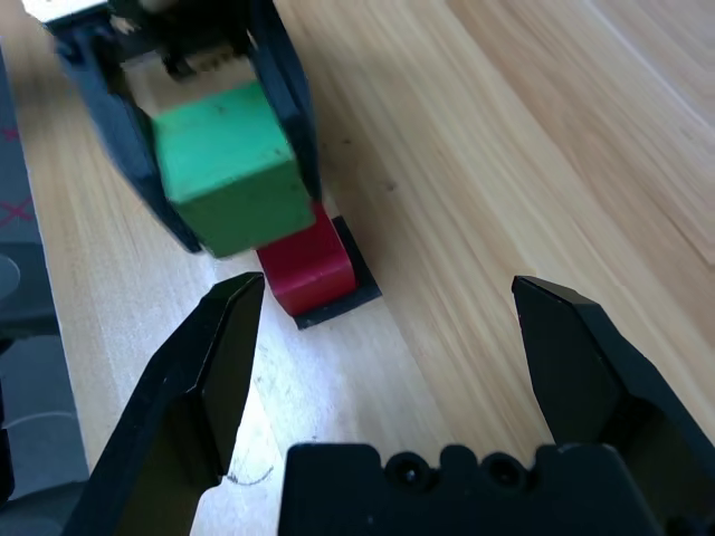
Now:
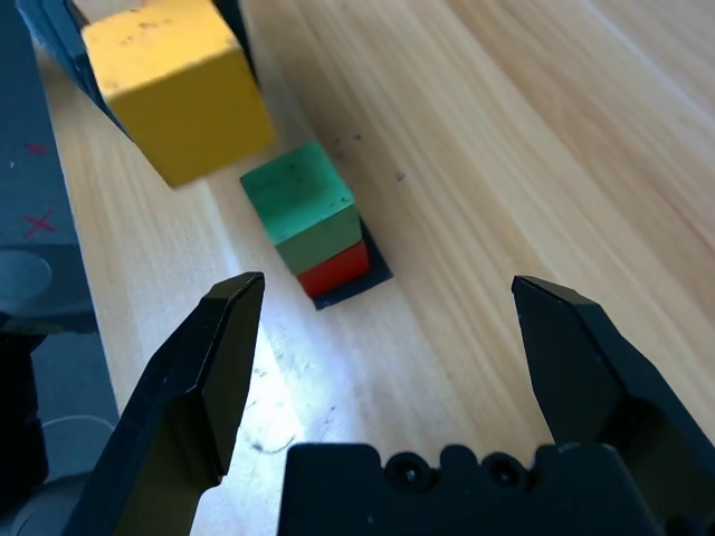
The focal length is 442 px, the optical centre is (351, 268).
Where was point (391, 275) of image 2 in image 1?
[380, 293]
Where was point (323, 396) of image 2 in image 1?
[304, 425]
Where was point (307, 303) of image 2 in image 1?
[290, 321]
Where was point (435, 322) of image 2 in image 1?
[425, 345]
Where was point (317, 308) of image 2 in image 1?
[300, 328]
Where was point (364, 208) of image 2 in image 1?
[352, 220]
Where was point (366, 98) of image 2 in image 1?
[357, 101]
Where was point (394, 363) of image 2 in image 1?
[381, 389]
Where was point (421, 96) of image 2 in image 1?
[415, 100]
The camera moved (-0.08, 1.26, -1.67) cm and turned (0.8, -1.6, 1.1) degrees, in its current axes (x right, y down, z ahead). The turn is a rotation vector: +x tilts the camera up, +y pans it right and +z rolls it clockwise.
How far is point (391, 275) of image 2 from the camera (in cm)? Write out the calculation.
In image 1: (380, 293)
Lens distortion: small
Without the rotation = (380, 293) rotated by (-0.8, 1.6, -1.1) degrees = (393, 299)
Shift in y = 299 - 275 = 24 px
Pixels from centre = 299 - 268 = 31 px
Depth = (focal length * move down - pixels from centre * move ahead) / shift = (442 * 1.26 - 31 * (-1.67)) / 24 = (556.92 - (-51.77)) / 24 = 608.69 / 24 = 25.4 cm
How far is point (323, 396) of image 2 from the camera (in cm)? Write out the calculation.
In image 1: (304, 425)
Lens distortion: small
Without the rotation = (304, 425) rotated by (-0.8, 1.6, -1.1) degrees = (319, 432)
Shift in y = 432 - 396 = 36 px
Pixels from centre = 432 - 268 = 164 px
Depth = (focal length * move down - pixels from centre * move ahead) / shift = (442 * 1.26 - 164 * (-1.67)) / 36 = (556.92 - (-273.88)) / 36 = 830.8 / 36 = 23.1 cm
